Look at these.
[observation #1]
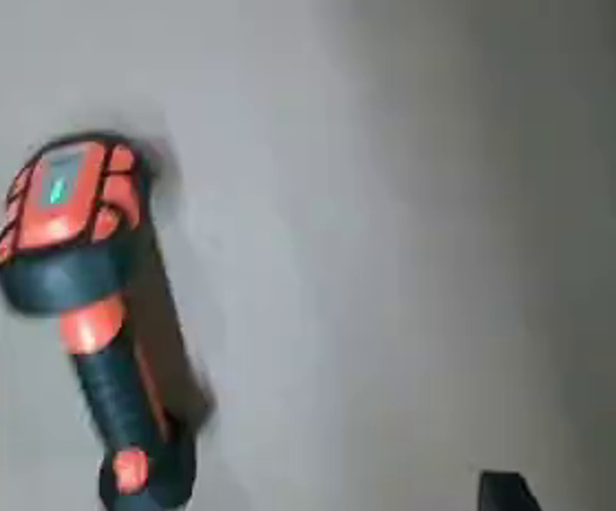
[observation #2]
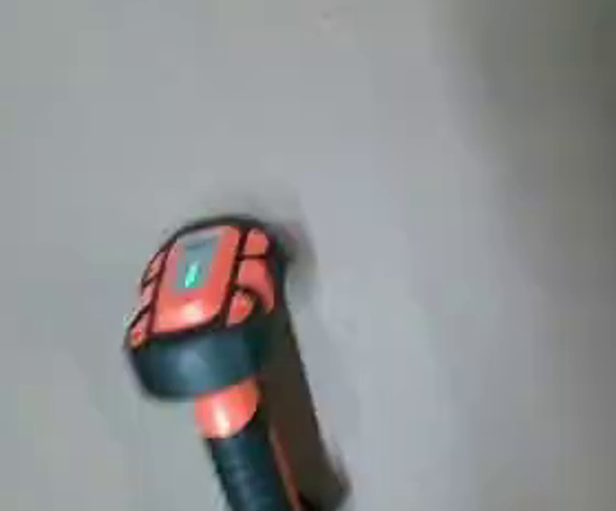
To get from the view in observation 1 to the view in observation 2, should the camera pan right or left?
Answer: left
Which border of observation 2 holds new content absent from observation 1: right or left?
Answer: left
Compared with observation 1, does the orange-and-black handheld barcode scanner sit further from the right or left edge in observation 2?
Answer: left
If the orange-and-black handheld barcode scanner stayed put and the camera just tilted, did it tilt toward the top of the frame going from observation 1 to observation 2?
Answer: yes
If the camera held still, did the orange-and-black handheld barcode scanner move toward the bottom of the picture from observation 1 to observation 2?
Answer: yes
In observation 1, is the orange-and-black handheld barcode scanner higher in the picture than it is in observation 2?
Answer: yes
